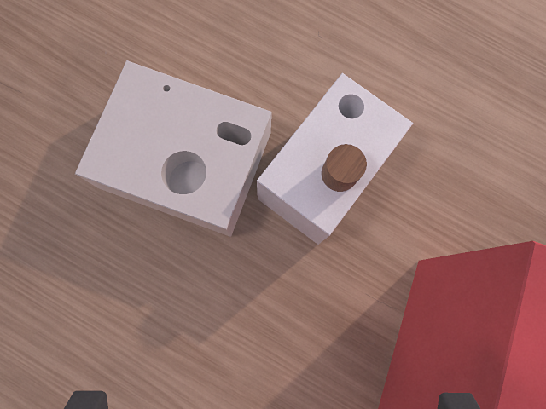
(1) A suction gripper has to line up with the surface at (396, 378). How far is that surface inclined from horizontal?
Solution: 90°.
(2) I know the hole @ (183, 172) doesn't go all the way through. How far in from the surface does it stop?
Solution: 24 millimetres.
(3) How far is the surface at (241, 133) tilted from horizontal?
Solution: 90°.
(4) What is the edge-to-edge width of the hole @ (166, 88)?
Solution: 4 millimetres.
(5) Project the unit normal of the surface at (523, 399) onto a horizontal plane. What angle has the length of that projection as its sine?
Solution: 0°.
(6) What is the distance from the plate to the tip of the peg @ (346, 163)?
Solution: 22 millimetres.
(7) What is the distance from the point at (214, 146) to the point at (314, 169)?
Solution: 63 millimetres.
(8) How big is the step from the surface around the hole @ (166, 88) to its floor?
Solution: 6 millimetres.
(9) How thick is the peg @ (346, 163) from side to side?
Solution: 21 millimetres.
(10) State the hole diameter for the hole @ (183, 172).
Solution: 27 millimetres.
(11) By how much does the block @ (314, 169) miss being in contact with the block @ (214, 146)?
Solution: 8 millimetres.
